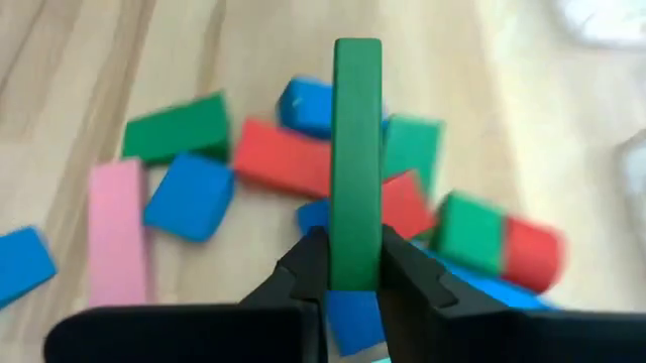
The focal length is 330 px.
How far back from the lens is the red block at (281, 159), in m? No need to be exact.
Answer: 0.17m
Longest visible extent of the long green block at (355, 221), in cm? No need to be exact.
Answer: 7cm
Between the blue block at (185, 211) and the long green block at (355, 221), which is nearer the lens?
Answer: the long green block
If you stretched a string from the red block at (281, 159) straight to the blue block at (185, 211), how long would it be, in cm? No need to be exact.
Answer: 5cm
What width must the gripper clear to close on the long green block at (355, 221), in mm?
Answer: 14mm
